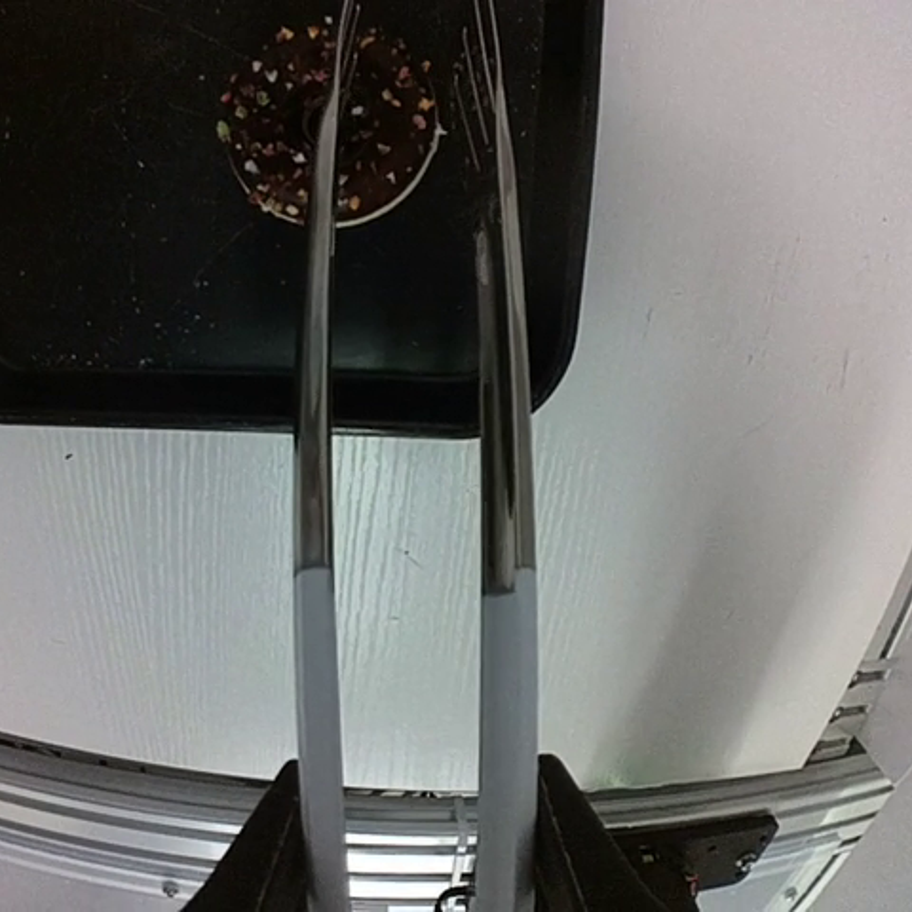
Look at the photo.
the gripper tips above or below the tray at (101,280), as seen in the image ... Below
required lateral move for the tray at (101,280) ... Left
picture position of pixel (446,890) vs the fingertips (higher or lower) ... Lower
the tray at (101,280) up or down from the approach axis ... Up
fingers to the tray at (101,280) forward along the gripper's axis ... 0.162 m
